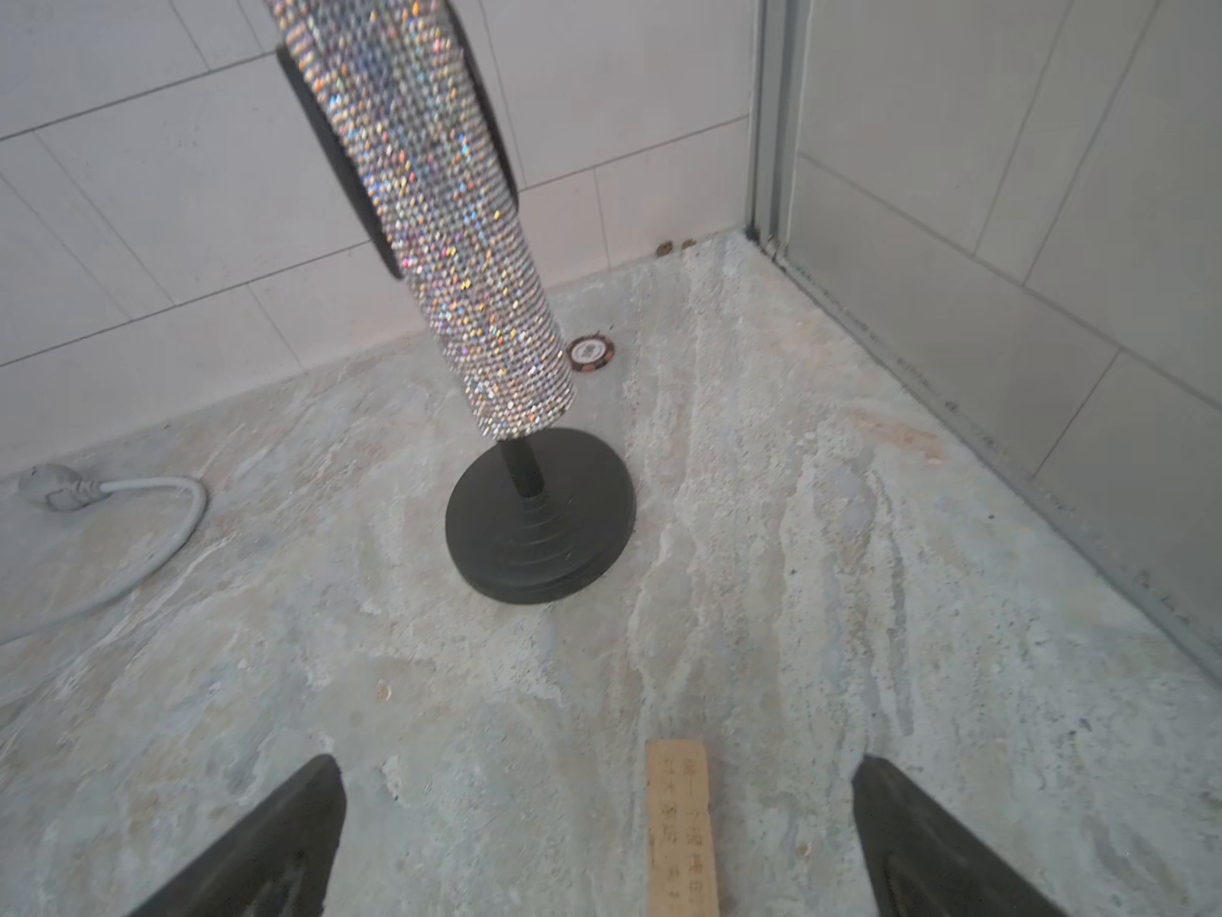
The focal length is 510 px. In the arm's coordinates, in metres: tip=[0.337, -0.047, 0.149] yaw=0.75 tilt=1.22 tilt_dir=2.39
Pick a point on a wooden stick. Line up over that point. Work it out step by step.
Wooden stick: pixel (679, 824)
Spot straight below the gripper: (671, 880)
Gap right in the image ≈ 0.005 m
Gap up in the image ≈ 0.016 m
Image right, in the arm's axes = (cos(yaw), sin(yaw)) = (cos(0.75), sin(0.75)) = (0.732, 0.682)
Image up, in the arm's axes = (-sin(yaw), cos(yaw)) = (-0.682, 0.732)
Move = gap right * image right + gap up * image up = 0.005 * (0.732, 0.682) + 0.016 * (-0.682, 0.732) = (-0.007, 0.015) m
Goal = tip + move = (0.337, -0.047) + (-0.007, 0.015) = (0.330, -0.032) m
Distance to move = sqrt((-0.007)^2 + 0.015^2) = 0.017 m
Lined up already (within 0.02 m)? 0.017 < 0.02, so yes
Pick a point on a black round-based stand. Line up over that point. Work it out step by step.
Black round-based stand: pixel (541, 515)
Spot straight below the gripper: (671, 880)
Gap right in the image ≈ -0.056 m
Gap up in the image ≈ 0.153 m
Image right, in the arm's axes = (cos(yaw), sin(yaw)) = (cos(0.75), sin(0.75)) = (0.732, 0.682)
Image up, in the arm's axes = (-sin(yaw), cos(yaw)) = (-0.682, 0.732)
Move = gap right * image right + gap up * image up = -0.056 * (0.732, 0.682) + 0.153 * (-0.682, 0.732) = (-0.145, 0.074) m
Goal = tip + move = (0.337, -0.047) + (-0.145, 0.074) = (0.192, 0.027) m
Distance to move = sqrt((-0.145)^2 + 0.074^2) = 0.163 m
Lined up already (within 0.02 m)? 0.163 >= 0.02, so no
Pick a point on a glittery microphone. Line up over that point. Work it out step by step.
Glittery microphone: pixel (440, 197)
Spot straight below the gripper: (671, 880)
Gap right in the image ≈ -0.029 m
Gap up in the image ≈ 0.111 m
Image right, in the arm's axes = (cos(yaw), sin(yaw)) = (cos(0.75), sin(0.75)) = (0.732, 0.682)
Image up, in the arm's axes = (-sin(yaw), cos(yaw)) = (-0.682, 0.732)
Move = gap right * image right + gap up * image up = -0.029 * (0.732, 0.682) + 0.111 * (-0.682, 0.732) = (-0.097, 0.061) m
Goal = tip + move = (0.337, -0.047) + (-0.097, 0.061) = (0.240, 0.014) m
Distance to move = sqrt((-0.097)^2 + 0.061^2) = 0.115 m
Lined up already (within 0.02 m)? 0.115 >= 0.02, so no
